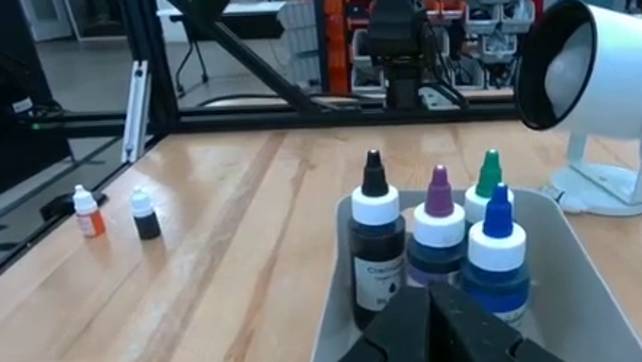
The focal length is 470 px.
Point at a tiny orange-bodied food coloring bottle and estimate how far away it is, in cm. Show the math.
Location: (89, 214)
Endpoints: (78, 184), (95, 236)
Span in the image = √((95 - 78)² + (236 - 184)²) = 55 px
Real span ≈ 4.9 cm
Distance = focal length × real span / span in the image = 470 × 4.9 / 55 = 41.9 cm
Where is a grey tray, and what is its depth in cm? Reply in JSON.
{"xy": [575, 323], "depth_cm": 25.0}
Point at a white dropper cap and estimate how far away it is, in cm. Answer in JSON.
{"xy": [143, 208], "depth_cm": 42.1}
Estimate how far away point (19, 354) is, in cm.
30.7
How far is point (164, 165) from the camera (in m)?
0.60
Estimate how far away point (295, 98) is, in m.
0.69
